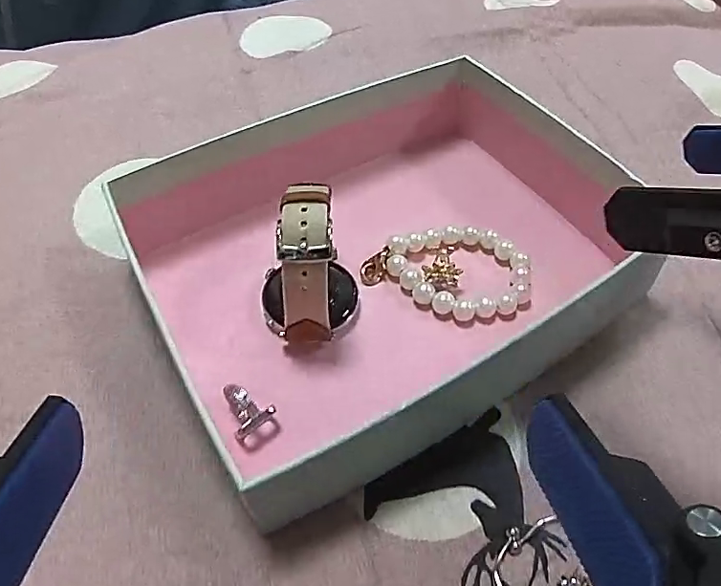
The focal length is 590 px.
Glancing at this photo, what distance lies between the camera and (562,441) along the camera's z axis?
104mm

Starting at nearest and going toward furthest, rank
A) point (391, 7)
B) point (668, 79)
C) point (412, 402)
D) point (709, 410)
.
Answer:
point (412, 402), point (709, 410), point (668, 79), point (391, 7)

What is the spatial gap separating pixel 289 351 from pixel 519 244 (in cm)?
12.1

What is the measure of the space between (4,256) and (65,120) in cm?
11.6

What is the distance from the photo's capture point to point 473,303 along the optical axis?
24.6 cm

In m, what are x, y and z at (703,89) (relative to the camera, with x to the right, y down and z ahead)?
(0.255, -0.140, 0.359)

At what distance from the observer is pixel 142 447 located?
19.5 cm

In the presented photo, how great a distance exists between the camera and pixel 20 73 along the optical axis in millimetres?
350

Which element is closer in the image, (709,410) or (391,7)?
(709,410)

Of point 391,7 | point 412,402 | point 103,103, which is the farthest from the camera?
point 391,7

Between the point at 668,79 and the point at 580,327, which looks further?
the point at 668,79

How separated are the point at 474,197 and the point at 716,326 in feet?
0.455

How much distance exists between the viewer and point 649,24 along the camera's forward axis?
0.420m

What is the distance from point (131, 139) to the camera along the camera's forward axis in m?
0.312

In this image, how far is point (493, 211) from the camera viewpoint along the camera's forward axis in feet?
0.941

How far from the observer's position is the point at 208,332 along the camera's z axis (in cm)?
23.8

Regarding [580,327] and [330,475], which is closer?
[330,475]

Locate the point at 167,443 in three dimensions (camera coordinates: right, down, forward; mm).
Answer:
(-68, 55, 198)

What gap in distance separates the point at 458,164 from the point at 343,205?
0.070 m

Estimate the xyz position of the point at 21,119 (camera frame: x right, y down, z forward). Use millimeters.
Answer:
(-213, -106, 315)

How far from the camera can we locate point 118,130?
316mm

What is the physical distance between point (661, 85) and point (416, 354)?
28.4cm

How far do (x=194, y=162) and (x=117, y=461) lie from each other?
0.130 m
